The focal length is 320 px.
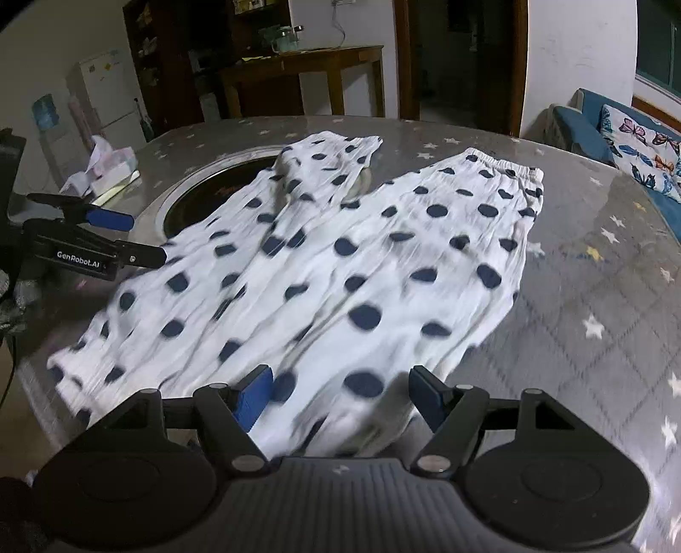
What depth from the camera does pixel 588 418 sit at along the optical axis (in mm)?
143

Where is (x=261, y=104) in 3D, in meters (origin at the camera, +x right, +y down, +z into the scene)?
(-0.697, -1.711, 2.382)

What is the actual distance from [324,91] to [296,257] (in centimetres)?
245.2

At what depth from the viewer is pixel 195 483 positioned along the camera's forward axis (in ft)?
0.150

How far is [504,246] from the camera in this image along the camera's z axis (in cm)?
24.8

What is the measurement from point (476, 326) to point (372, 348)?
0.244 ft

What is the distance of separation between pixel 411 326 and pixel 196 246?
22.6 centimetres

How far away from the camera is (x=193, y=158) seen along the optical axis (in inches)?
20.32

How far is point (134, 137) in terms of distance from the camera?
2621 mm

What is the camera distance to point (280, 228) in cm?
25.0

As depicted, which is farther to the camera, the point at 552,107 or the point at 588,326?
the point at 552,107

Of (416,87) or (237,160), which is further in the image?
(416,87)

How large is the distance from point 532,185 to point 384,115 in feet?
6.980

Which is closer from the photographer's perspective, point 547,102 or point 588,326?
point 588,326

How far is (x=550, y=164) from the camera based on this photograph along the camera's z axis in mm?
386

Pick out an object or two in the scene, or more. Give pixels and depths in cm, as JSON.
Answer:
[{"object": "trousers", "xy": [341, 264], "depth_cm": 25.1}]

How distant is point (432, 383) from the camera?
111 mm

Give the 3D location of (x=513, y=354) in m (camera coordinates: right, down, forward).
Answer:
(0.116, 0.039, 0.186)
